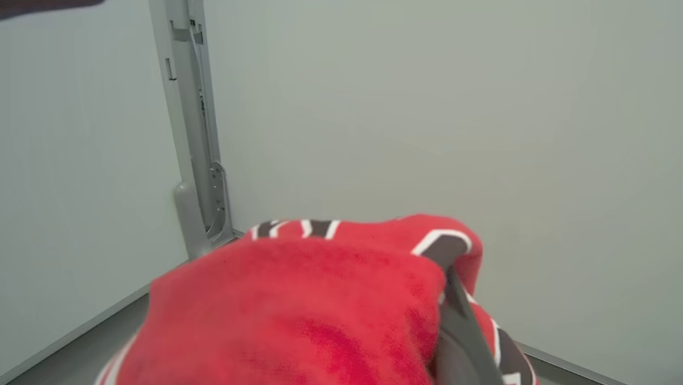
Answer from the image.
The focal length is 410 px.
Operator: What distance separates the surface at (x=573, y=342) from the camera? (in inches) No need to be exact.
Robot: 25 inches
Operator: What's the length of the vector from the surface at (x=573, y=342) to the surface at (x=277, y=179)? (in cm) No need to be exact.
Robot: 62 centimeters
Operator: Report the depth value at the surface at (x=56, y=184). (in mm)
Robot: 619 millimeters
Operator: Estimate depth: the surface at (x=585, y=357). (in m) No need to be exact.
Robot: 0.62 meters
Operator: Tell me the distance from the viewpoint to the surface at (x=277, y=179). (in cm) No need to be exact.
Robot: 84 centimeters
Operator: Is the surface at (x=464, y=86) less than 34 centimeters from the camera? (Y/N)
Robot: N
